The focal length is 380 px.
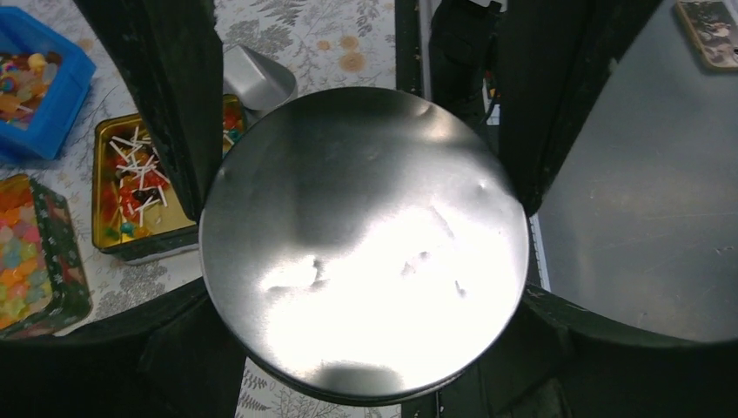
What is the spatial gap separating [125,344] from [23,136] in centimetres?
51.2

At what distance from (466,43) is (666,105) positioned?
1.101 ft

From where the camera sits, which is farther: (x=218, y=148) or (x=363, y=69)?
(x=363, y=69)

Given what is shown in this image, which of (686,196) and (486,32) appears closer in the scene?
(486,32)

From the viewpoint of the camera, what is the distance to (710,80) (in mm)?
543

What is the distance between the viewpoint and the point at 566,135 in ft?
0.276

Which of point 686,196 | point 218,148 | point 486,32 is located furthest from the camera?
point 686,196

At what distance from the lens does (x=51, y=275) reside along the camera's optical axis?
1.188 ft

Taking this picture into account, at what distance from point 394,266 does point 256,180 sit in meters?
0.041

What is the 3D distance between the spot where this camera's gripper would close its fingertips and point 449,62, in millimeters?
384

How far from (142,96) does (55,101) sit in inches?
20.65

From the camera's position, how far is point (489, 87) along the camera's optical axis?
1.734 feet

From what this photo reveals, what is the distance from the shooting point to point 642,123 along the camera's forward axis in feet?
1.673

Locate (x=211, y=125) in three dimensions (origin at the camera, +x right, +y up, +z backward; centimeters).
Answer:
(-4.1, 2.3, -9.7)

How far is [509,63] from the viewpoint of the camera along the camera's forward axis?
10.2cm

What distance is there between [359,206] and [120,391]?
5.9 centimetres

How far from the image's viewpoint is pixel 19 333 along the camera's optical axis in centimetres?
35.6

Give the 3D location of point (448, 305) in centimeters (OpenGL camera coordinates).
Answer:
(1.7, -2.1, -8.4)

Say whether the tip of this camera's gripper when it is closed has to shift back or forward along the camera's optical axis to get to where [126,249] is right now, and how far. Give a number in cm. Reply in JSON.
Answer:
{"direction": "forward", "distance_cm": 23.6}

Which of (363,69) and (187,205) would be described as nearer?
(187,205)

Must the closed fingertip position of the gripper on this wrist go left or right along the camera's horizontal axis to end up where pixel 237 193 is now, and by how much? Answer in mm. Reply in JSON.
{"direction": "left", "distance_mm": 31}

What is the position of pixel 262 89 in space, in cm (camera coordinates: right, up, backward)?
(-15.4, 17.5, -52.8)

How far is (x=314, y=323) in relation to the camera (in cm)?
8.1

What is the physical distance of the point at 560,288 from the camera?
415 mm

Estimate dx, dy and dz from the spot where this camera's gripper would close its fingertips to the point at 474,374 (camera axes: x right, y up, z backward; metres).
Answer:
(0.108, -0.146, -0.230)

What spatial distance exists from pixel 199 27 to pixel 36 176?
1.776 feet

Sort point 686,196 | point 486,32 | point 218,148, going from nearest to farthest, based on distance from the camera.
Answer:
point 218,148 < point 486,32 < point 686,196
